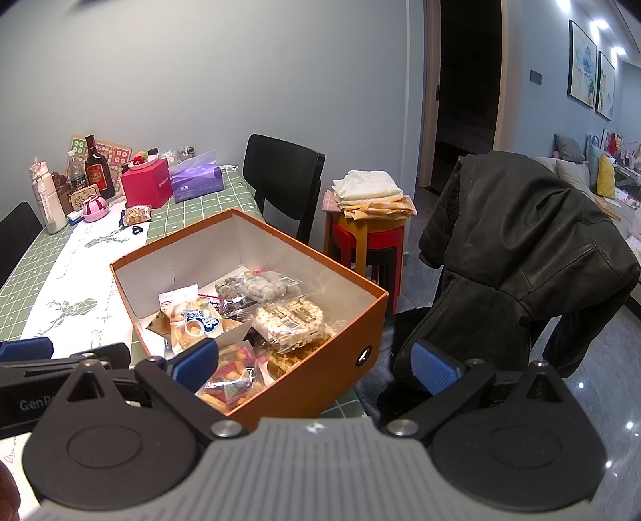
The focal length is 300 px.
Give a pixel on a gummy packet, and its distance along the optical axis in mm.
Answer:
(237,373), 285 mm

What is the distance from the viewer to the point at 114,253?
22.58 inches

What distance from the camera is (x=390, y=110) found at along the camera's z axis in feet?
3.826

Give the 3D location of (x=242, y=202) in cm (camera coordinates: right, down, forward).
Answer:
(-18.6, -17.0, 73.4)

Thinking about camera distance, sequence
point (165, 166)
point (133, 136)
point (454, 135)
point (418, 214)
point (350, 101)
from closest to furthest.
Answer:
point (165, 166) → point (133, 136) → point (350, 101) → point (418, 214) → point (454, 135)

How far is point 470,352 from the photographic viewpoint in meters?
0.540

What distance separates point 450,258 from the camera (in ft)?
1.806

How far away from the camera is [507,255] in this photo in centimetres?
45.7

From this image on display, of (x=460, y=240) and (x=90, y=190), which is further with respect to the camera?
(x=90, y=190)

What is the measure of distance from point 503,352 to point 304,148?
2.148ft

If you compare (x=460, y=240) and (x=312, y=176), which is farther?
(x=312, y=176)

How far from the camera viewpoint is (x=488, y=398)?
74mm

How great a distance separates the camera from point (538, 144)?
172.5cm

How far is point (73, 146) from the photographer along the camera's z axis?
0.751 metres

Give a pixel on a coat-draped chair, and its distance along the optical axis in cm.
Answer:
(521, 248), 44.2 cm

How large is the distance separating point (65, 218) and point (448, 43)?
3.008 metres

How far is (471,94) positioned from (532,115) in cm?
84.1

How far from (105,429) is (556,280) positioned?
0.571m

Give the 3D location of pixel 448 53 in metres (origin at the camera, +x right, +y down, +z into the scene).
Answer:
(1.227, -2.018, 2.050)
